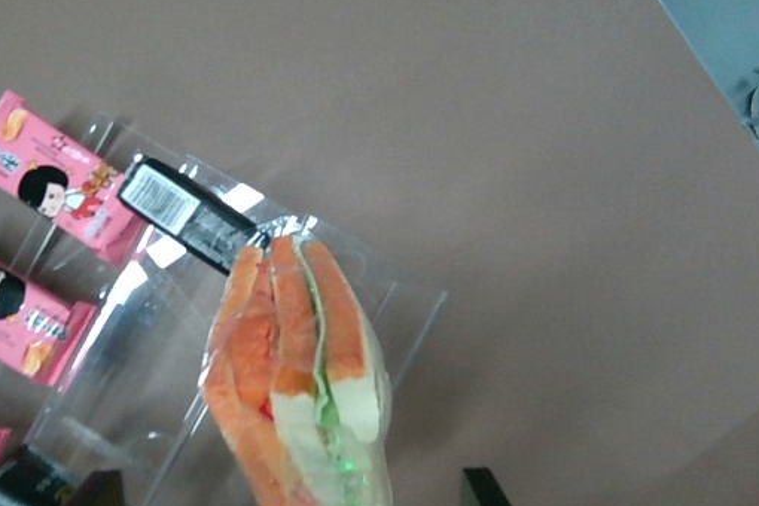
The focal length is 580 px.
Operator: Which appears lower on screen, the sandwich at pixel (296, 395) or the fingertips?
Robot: The fingertips.
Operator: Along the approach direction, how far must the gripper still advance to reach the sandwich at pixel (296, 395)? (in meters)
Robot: Approximately 0.010m.
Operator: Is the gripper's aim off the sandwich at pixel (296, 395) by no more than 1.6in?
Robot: yep
